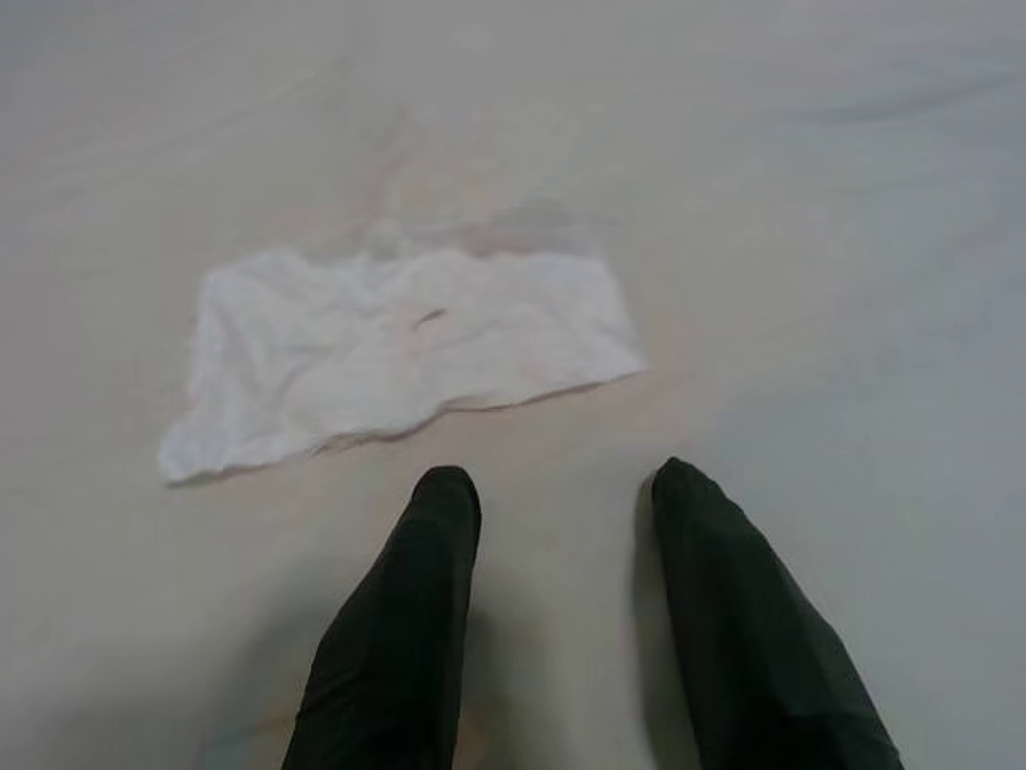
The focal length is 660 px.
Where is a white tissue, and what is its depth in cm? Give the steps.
Location: (393, 353)
Opposite edges: (187, 377), (614, 277)
Size in pixels = √((614 - 187)² + (377 - 277)²) = 439 px
Physical size ≈ 8.2 cm
Depth = focal length · physical size / size in pixels = 660 · 8.2 / 439 = 12.3 cm
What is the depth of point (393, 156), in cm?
15.7
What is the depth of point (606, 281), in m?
0.127
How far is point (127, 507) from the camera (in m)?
0.107
